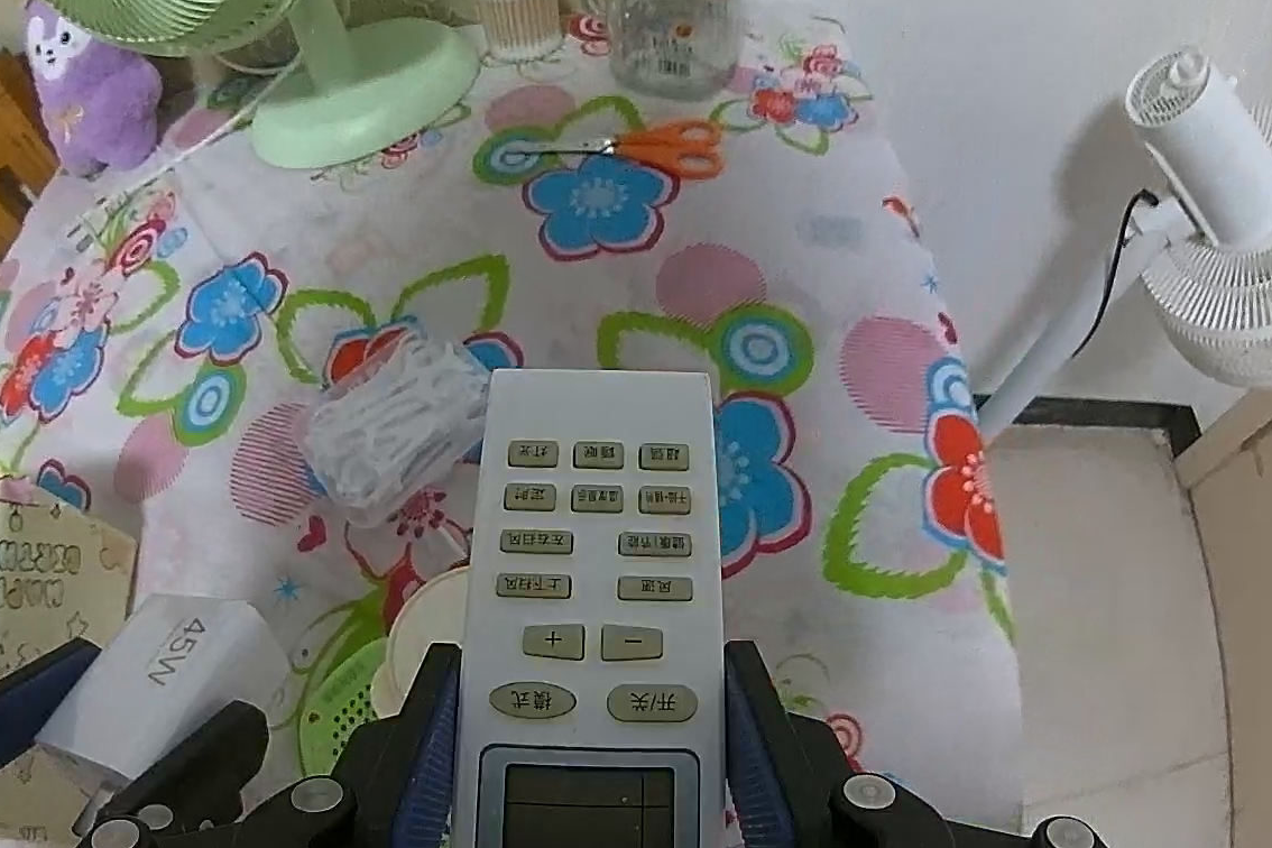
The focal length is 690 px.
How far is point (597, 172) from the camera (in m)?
0.365
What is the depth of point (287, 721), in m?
0.257
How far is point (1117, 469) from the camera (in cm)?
99.6
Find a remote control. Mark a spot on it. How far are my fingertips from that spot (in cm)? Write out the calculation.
Where the fingertips would meet: pixel (596, 678), depth ~ 12.9 cm
Remote control: pixel (587, 770), depth ~ 10.1 cm
Forward = object depth - fingertip depth = 10.1 - 12.9 = -2.8 cm
Right of the fingertips ~ -0.2 cm
Down from the fingertips ~ 0.7 cm
Distance = sqrt(forward**2 + right**2 + down**2) = sqrt((-2.8)**2 + (-0.2)**2 + 0.7**2) = 2.9 cm
